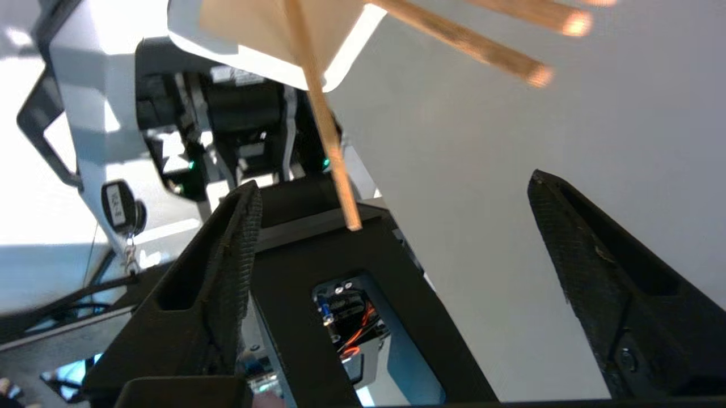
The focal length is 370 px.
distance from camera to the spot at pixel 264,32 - 5.9 in.
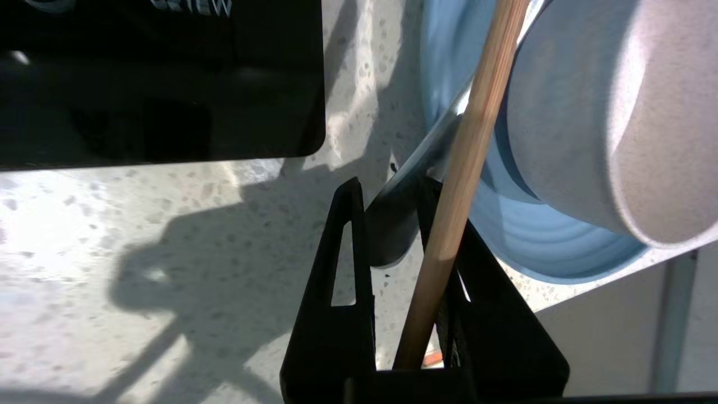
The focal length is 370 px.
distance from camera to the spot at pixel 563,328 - 23.5 in.
